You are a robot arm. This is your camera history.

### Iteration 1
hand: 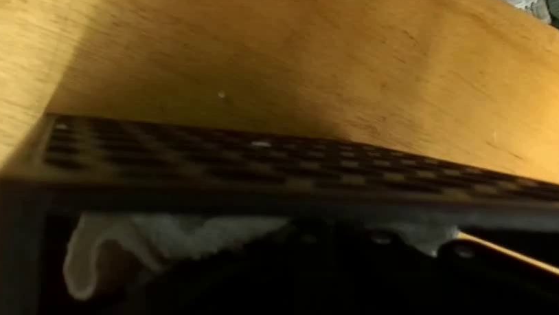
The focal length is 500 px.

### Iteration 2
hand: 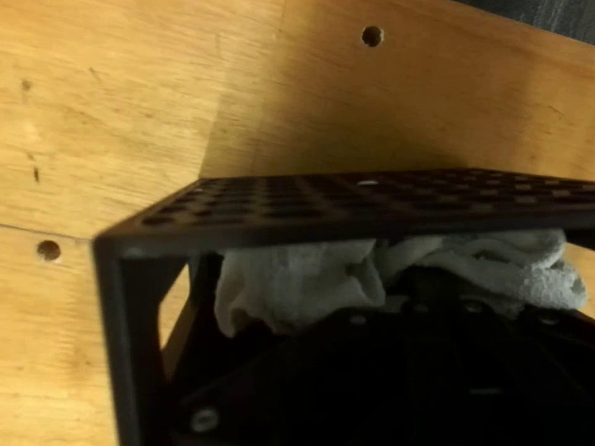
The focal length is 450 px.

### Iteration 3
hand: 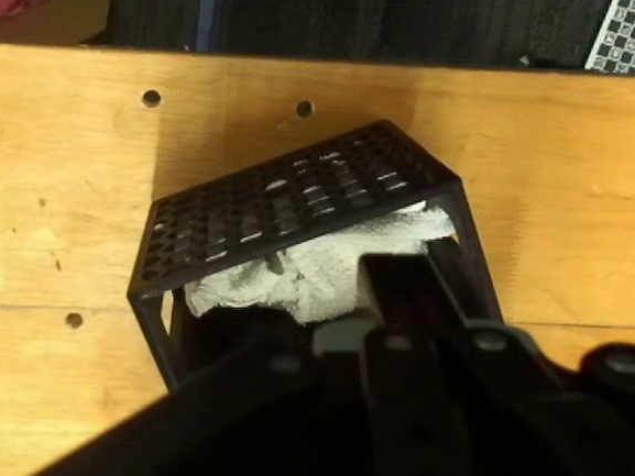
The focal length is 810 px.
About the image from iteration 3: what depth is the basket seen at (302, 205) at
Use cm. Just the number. 33.1
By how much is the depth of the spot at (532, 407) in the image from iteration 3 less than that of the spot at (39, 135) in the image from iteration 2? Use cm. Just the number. 9.6
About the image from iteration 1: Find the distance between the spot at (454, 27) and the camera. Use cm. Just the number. 24.0
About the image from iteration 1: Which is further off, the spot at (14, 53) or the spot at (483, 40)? spot at (483, 40)
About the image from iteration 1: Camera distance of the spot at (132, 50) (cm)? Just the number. 18.6
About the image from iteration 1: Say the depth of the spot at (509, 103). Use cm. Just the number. 26.0
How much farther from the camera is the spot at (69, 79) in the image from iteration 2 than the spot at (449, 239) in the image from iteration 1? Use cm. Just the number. 6.8
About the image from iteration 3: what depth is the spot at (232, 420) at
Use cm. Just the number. 10.6
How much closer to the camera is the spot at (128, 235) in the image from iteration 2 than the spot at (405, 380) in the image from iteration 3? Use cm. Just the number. 3.5
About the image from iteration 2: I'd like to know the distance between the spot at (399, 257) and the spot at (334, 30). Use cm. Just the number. 11.1
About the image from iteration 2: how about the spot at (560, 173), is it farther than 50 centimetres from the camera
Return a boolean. False
